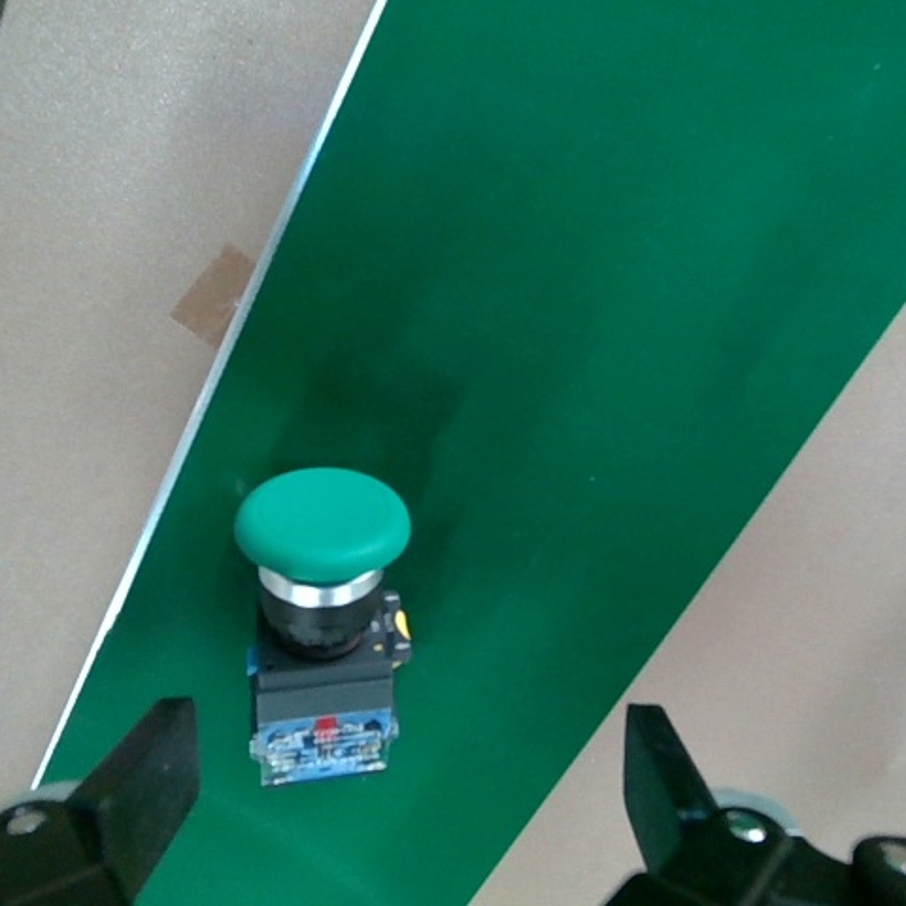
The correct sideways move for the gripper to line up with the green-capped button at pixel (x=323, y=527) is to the left.
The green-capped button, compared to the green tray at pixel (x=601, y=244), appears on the left side in the image.
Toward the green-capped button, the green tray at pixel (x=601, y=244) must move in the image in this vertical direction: down.
